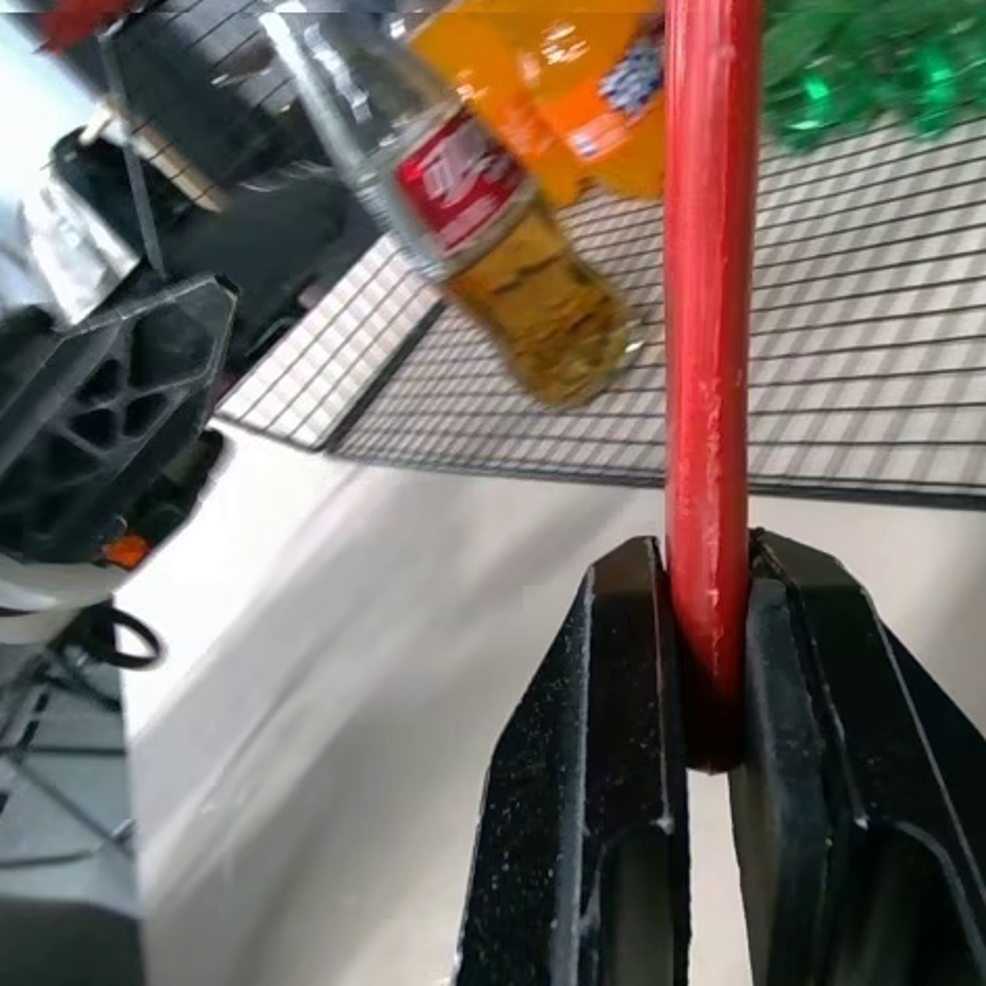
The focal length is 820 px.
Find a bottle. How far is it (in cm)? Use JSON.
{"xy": [422, 163], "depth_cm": 26.3}
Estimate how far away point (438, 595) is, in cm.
29.7
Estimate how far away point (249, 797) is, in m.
0.291
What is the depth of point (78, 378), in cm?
15.6
